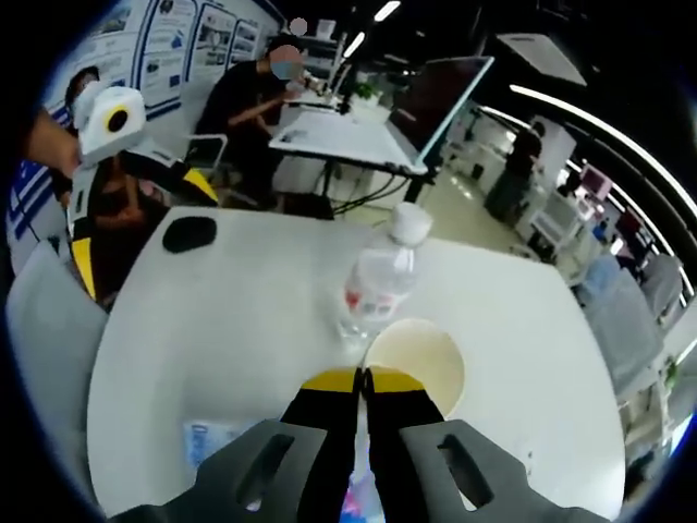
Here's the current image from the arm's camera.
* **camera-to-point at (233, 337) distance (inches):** 9
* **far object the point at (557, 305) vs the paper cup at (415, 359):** point at (557, 305)
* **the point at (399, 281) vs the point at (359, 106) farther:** point at (359, 106)
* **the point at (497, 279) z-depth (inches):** 18
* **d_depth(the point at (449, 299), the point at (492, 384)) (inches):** 4
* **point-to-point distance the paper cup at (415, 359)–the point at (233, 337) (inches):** 8
